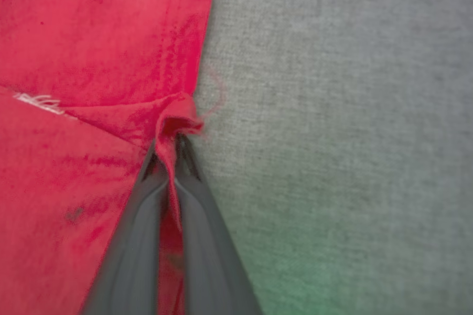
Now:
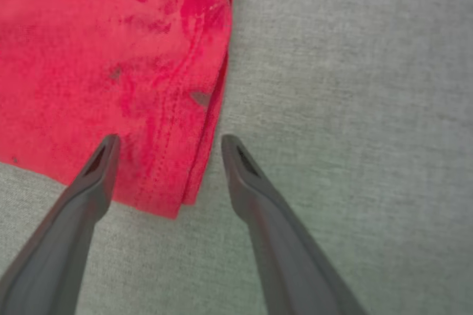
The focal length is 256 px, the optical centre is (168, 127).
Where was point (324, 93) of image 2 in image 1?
[329, 250]
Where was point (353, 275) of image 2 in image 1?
out of view
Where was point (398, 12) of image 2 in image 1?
[415, 145]
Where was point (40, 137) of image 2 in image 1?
out of view
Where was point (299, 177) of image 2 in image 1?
out of view
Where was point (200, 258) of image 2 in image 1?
out of view
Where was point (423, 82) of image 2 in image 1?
[448, 236]
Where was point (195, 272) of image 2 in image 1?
out of view
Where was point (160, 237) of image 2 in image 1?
out of view
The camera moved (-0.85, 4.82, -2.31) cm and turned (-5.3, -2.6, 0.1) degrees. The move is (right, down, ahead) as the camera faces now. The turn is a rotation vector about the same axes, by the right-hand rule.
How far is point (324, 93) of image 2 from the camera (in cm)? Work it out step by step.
Same point in image 1: (329, 250)
Lens distortion: small
Corrected for the turn = (329, 250) rotated by (5.3, 2.6, -0.1) degrees = (339, 225)
Disparity in y = 225 - 93 = 132 px
Pixels from centre = 225 - 127 = 98 px
Depth = (focal length * move down - pixels from centre * move ahead) / disparity = (256 * 4.82 - 98 * (-2.31)) / 132 = (1233.92 - (-226.38)) / 132 = 1460.3 / 132 = 11.1 cm
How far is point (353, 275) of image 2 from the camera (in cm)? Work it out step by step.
Same point in image 1: out of view, so can't triangulate
Depth by eye ≈ 10.2 cm
